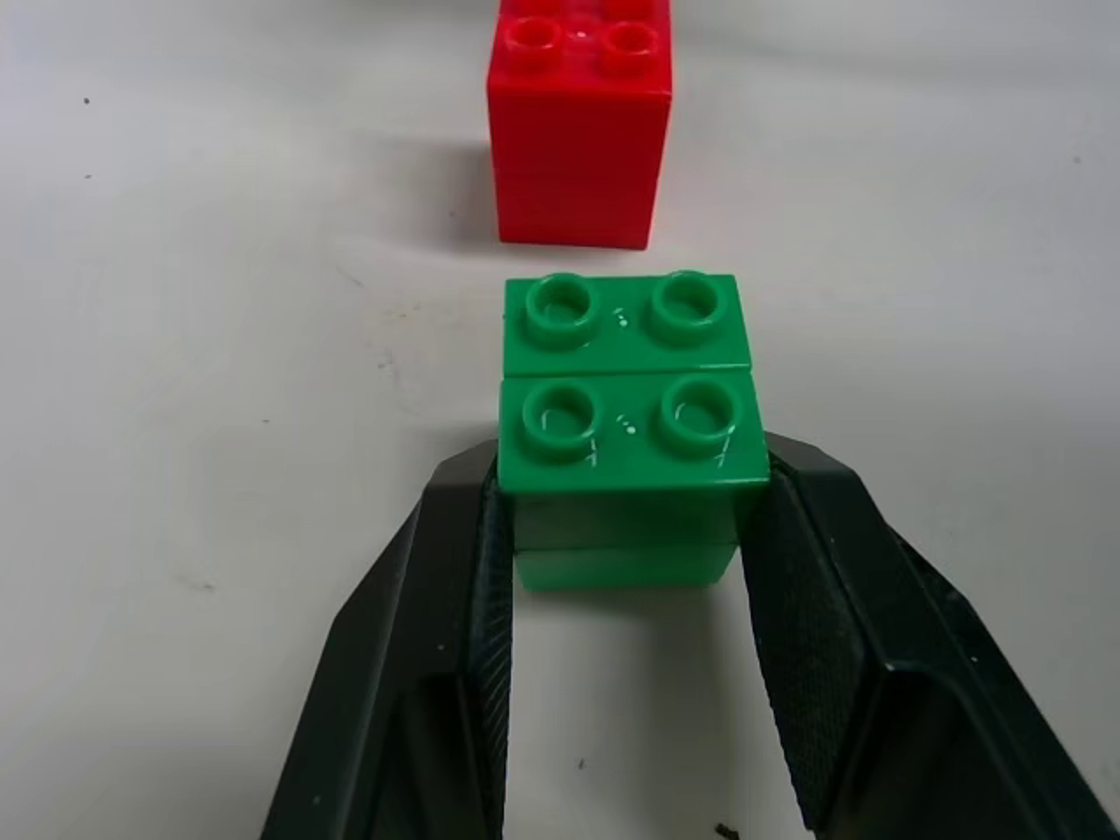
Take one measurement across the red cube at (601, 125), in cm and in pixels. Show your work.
Real size ≈ 2.8 cm
Endpoints: (489, 125), (667, 125)
Size in the image = 667 - 489 = 178 px
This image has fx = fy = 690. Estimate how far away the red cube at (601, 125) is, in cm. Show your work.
Distance = focal length × real size / size in the image = 690 × 2.8 / 178 = 10.9 cm
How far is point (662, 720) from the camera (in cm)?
9.1
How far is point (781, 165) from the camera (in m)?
0.146
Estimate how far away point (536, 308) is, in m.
0.092
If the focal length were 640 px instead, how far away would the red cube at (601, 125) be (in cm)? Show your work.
Distance = focal length × real size / size in the image = 640 × 2.8 / 178 = 10.1 cm
